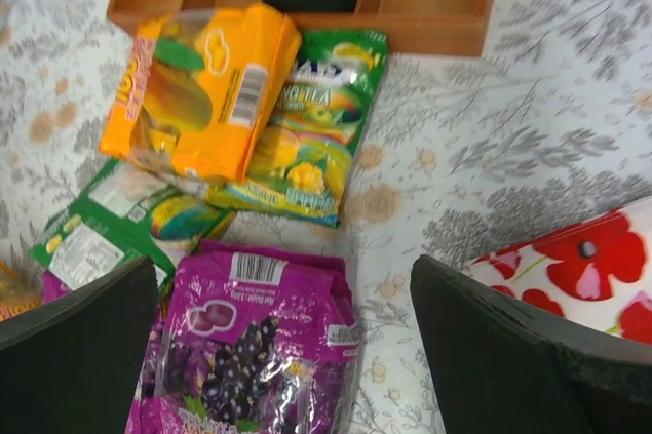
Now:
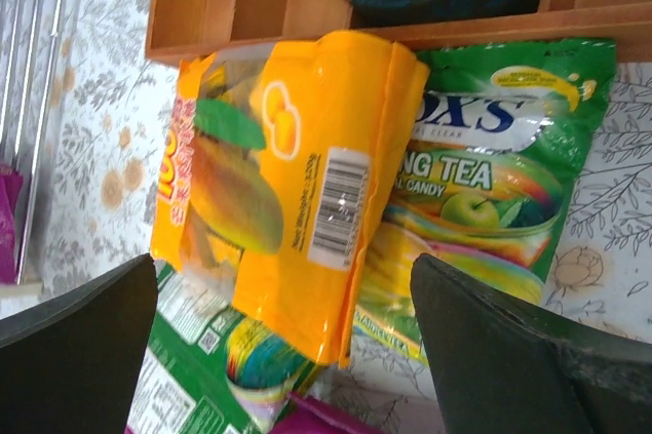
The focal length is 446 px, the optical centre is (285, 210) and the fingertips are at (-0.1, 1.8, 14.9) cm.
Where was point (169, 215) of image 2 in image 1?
[124, 114]
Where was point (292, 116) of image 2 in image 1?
[224, 49]
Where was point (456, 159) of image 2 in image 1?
[312, 88]
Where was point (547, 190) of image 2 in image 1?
[356, 106]
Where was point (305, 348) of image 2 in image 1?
[222, 171]
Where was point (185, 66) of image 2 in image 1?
[145, 22]
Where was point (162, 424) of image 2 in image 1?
[95, 269]
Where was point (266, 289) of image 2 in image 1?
[196, 150]
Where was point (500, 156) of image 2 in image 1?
[335, 88]
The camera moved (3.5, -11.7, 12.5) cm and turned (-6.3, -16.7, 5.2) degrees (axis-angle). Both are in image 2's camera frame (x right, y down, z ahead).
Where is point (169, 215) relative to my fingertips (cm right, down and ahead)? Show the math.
In image 1: (124, 114)
Lens distortion: small
With the camera's turn undone = (124, 114) rotated by (6.3, 16.7, -5.2) degrees = (248, 78)
Shift in y = 78 - 215 = -137 px
Pixels from centre = 78 - 210 = -132 px
Depth = (focal length · move down - pixels from centre · move ahead) / shift = (446 · (-11.7) - (-132) · 12.5) / (-137) = (-5218.2 - (-1650)) / (-137) = -3568.2 / (-137) = 26.0 cm
Right of the camera = (x - centre x) · depth / focal length = (169 - 285) · 26.0 / 446 = -6.8 cm
Down from the camera = (y - centre y) · depth / focal length = (215 - 210) · 26.0 / 446 = 0.3 cm
Offset = (right, down, depth) - fingertips = (-6.8, 0.3, 26.0) - (-0.1, 1.8, 14.9) = (-6.7, -1.5, 11.1) cm
Is that point where the fingertips would close? no
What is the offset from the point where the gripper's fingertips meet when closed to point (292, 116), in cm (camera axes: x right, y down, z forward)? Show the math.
In image 1: (224, 49)
Lens distortion: small
With the camera's turn undone = (224, 49) rotated by (6.3, 16.7, -5.2) degrees = (338, -8)
Shift in y = -8 - 116 = -124 px
Pixels from centre = -8 - 210 = -218 px
Depth = (focal length · move down - pixels from centre · move ahead) / shift = (446 · (-11.7) - (-218) · 12.5) / (-124) = (-5218.2 - (-2725)) / (-124) = -2493.2 / (-124) = 20.1 cm
Right of the camera = (x - centre x) · depth / focal length = (292 - 285) · 20.1 / 446 = 0.3 cm
Down from the camera = (y - centre y) · depth / focal length = (116 - 210) · 20.1 / 446 = -4.2 cm
Offset = (right, down, depth) - fingertips = (0.3, -4.2, 20.1) - (-0.1, 1.8, 14.9) = (0.4, -6.0, 5.2) cm
Is that point where the fingertips would close? no
